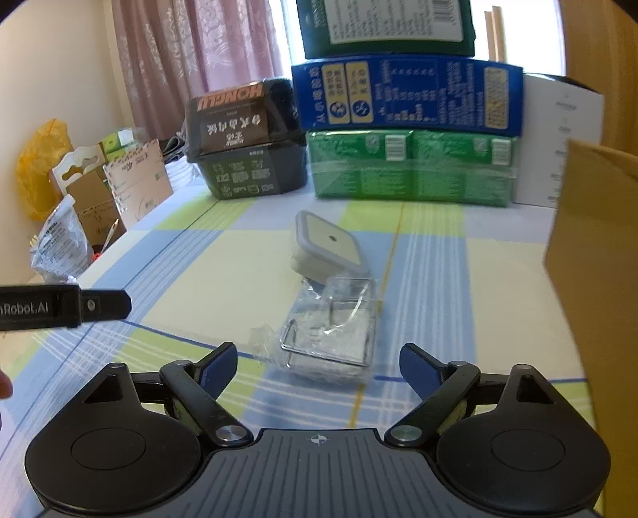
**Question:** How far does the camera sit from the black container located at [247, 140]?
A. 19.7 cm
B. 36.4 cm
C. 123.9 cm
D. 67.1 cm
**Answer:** B. 36.4 cm

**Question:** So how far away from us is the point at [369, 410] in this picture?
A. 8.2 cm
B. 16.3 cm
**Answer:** B. 16.3 cm

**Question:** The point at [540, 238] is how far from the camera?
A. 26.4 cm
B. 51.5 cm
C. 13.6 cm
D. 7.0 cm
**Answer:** A. 26.4 cm

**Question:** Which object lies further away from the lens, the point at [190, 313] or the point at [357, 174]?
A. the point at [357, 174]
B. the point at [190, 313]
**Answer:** A. the point at [357, 174]

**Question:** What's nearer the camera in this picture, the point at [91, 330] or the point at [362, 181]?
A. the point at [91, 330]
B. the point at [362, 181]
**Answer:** A. the point at [91, 330]

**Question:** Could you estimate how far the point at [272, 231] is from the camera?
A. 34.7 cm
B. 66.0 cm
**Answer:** A. 34.7 cm

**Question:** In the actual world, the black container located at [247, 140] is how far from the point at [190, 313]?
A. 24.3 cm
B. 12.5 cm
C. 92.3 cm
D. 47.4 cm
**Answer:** A. 24.3 cm

